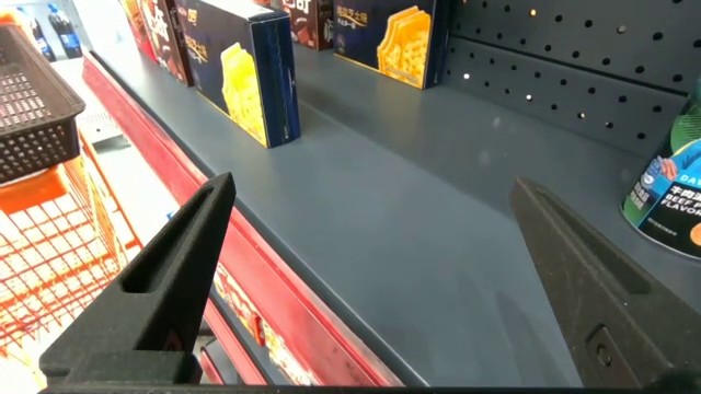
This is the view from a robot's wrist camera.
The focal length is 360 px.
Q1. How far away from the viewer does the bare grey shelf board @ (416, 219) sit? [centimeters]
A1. 25.4 centimeters

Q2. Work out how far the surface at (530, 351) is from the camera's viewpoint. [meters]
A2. 0.180 meters

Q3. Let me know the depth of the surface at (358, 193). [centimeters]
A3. 27.5 centimeters

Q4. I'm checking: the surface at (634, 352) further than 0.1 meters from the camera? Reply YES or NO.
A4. NO

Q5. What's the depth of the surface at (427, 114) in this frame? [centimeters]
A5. 37.6 centimeters

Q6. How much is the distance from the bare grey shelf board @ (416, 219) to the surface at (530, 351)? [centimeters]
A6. 10.6 centimeters

